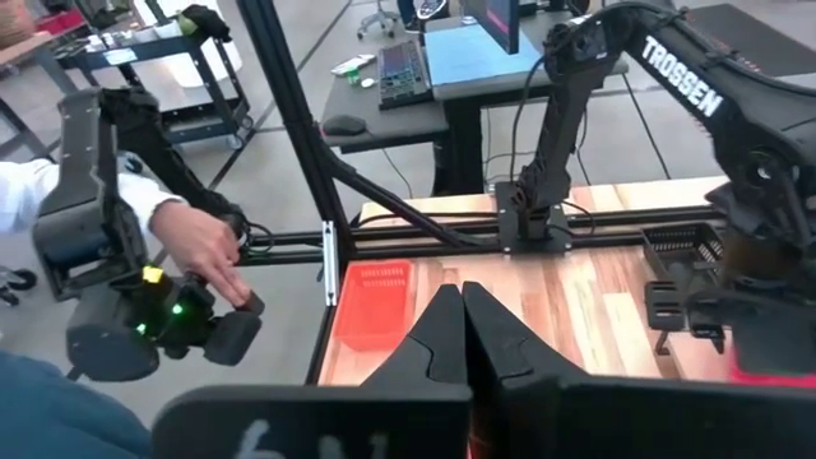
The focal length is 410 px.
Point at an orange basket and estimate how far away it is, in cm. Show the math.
Position in the image: (372, 307)
Opposite edges: (340, 302), (408, 307)
Span in the image = sqrt((408 - 340)^2 + (307 - 302)^2) = 68 px
Real span ≈ 12.0 cm
Distance from the camera = focal length * real span / span in the image = 410 * 12.0 / 68 = 72.4 cm
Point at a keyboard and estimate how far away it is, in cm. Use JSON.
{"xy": [400, 63], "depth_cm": 135.5}
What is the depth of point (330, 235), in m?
0.788
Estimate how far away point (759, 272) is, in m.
0.341
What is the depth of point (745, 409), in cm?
3.5
